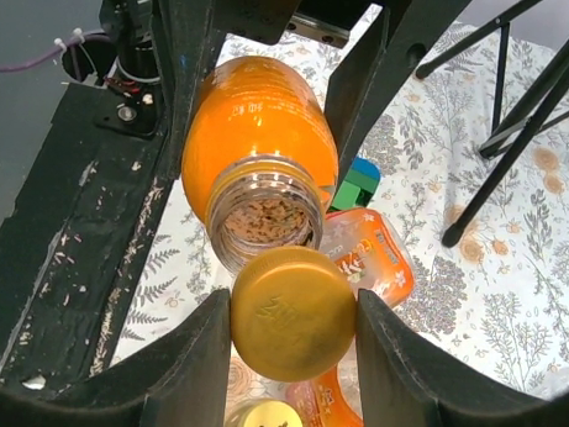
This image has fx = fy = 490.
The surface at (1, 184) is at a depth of 50.5 centimetres.
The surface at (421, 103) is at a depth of 66.6 centimetres.
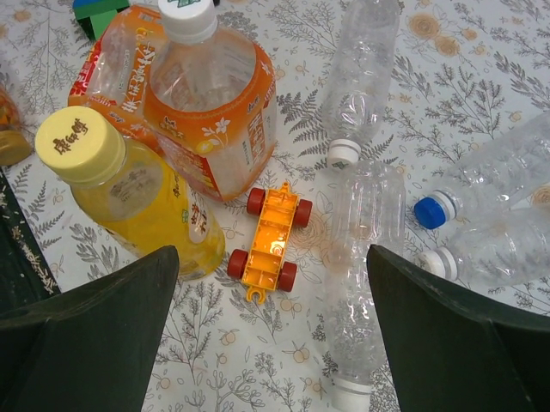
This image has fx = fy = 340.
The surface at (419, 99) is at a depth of 39.7 centimetres.
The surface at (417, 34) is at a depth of 42.7 centimetres.
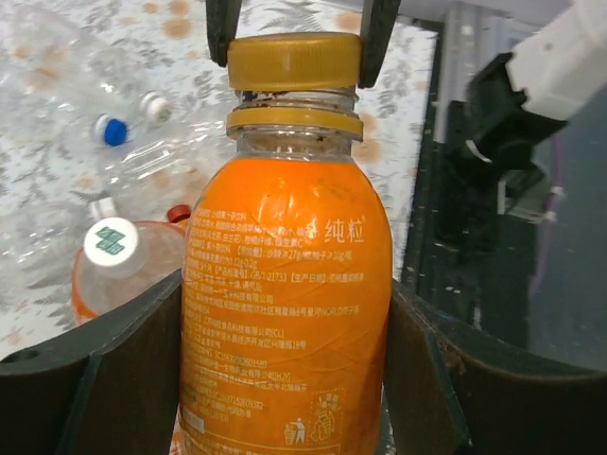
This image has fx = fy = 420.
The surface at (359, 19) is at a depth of 59.7 centimetres.
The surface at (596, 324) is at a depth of 44.7 centimetres.
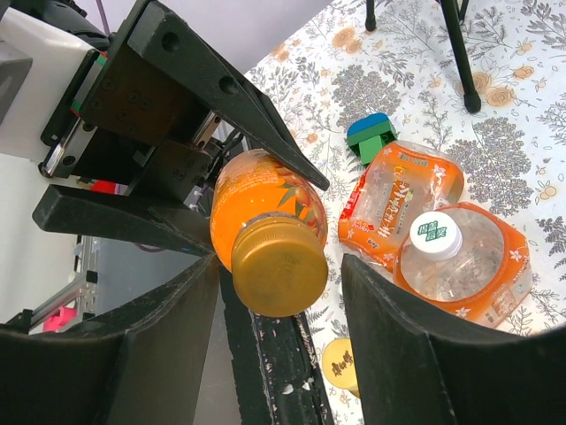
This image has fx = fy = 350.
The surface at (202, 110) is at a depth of 21.6 centimetres.
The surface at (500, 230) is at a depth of 24.9 centimetres.
